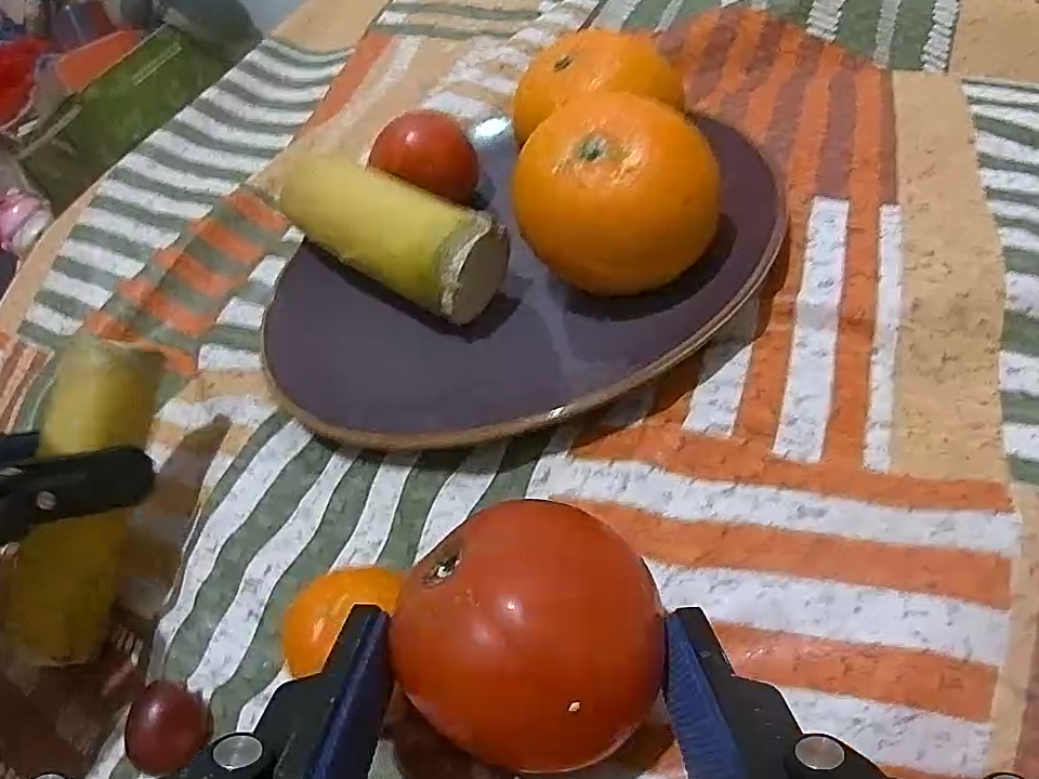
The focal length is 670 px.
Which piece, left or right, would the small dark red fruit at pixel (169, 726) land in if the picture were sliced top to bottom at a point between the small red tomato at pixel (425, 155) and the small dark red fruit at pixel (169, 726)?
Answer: left
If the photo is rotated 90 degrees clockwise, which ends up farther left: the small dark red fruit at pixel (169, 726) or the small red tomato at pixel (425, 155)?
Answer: the small dark red fruit
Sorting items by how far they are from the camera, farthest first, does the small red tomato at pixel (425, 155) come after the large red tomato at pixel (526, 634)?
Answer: no
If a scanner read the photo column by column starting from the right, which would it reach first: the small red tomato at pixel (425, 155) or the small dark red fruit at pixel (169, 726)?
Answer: the small red tomato
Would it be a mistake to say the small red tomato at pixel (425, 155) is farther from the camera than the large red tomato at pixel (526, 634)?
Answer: no
